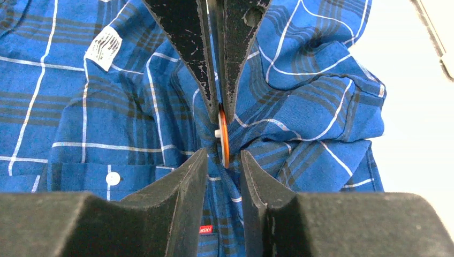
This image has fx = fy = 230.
Q: A list of the two items meant to run from right to left was accidentally written left to right. Which item heads that mistaken list, the white label near x=103, y=50 or the size label near x=205, y=228?
A: The white label.
Q: If I stand where the camera is, which way do I move my hand to go from the white label near x=103, y=50 to the size label near x=205, y=228, left or right?
A: Right.
